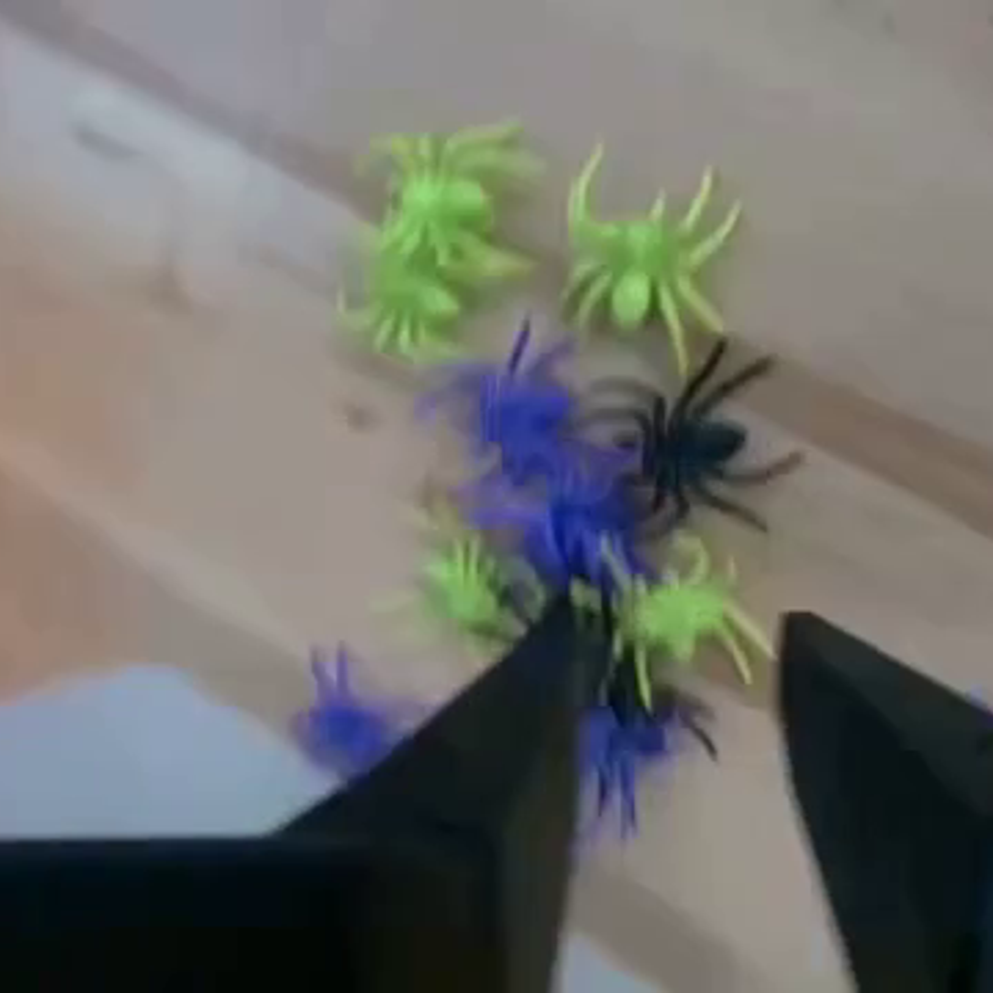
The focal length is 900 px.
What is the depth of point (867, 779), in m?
0.08
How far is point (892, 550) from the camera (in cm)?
13.3
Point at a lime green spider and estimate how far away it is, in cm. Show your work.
Pixel: (439, 219)
Opposite edges: (456, 133), (465, 279)
Apparent span = √((465 - 456)² + (279 - 133)²) = 146 px
True span ≈ 2.3 cm
Distance = focal length × true span / apparent span = 900 × 2.3 / 146 = 14.2 cm
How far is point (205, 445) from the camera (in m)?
0.17
